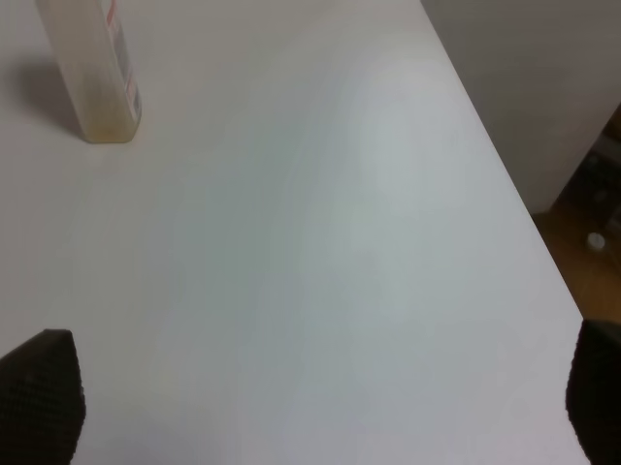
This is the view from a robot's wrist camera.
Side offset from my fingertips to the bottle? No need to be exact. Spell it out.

Sixteen centimetres to the left.

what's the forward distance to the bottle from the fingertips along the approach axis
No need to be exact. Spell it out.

Thirty-four centimetres.

